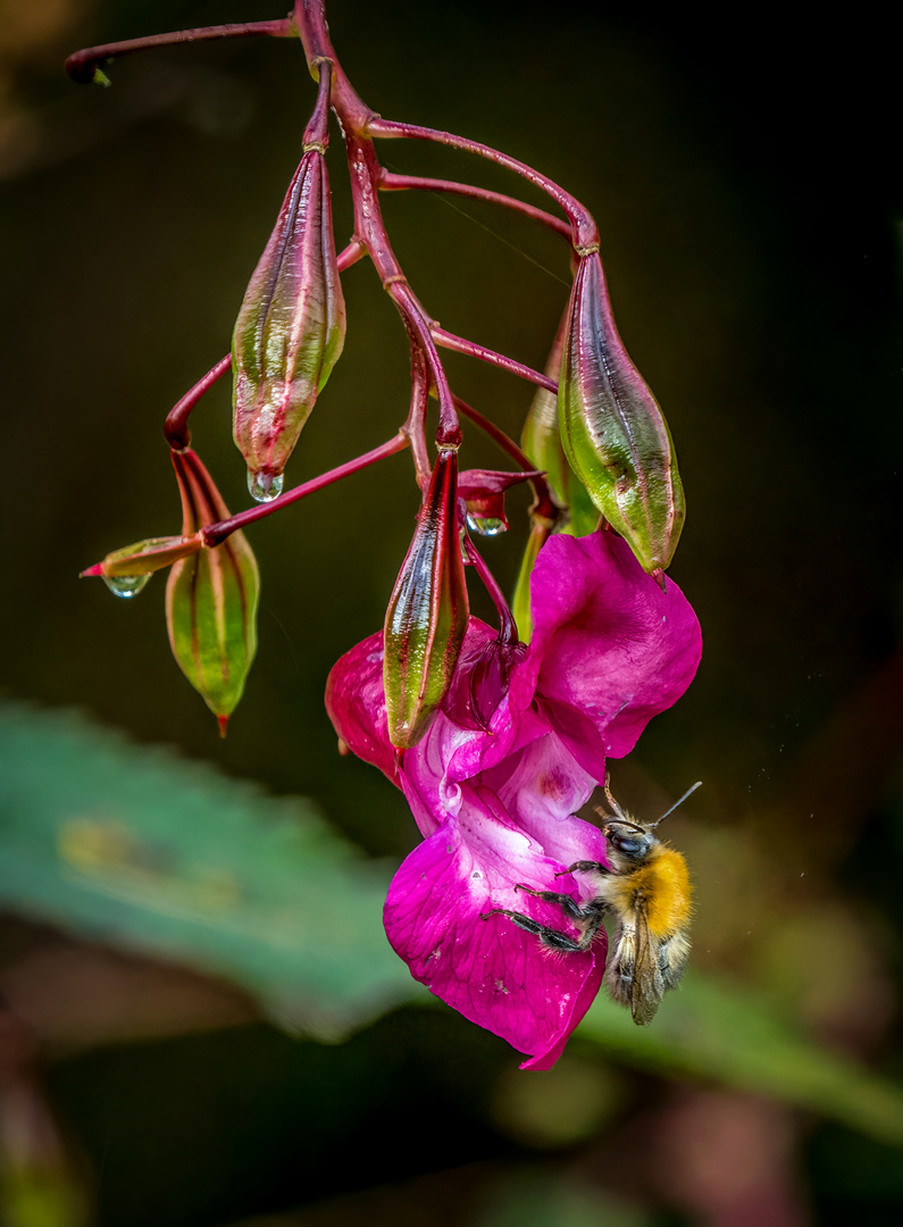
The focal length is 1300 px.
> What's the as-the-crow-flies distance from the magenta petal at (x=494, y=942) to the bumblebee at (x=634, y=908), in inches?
0.8 in.
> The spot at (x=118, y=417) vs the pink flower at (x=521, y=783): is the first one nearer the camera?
No.
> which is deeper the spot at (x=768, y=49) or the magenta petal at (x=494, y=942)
The spot at (x=768, y=49).
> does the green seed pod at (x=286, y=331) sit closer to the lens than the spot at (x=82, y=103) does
Yes.
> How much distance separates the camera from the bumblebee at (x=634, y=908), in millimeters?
89 mm.
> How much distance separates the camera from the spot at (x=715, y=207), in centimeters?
11.7 cm.
